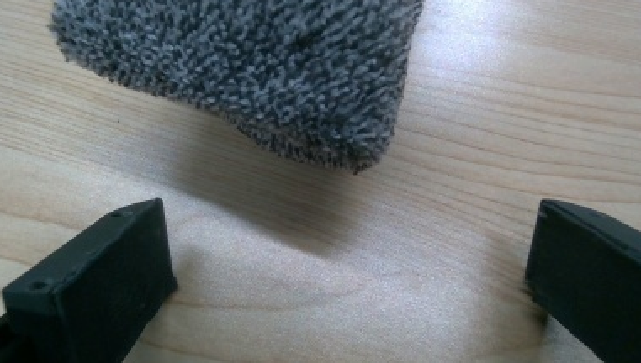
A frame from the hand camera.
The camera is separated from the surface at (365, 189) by 0.108 m.
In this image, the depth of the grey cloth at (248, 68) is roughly 0.069 m.
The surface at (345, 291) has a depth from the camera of 0.095 m.
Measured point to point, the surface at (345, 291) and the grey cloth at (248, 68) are 0.060 m apart.
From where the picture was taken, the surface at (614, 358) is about 0.065 m away.
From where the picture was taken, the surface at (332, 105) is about 0.068 m away.
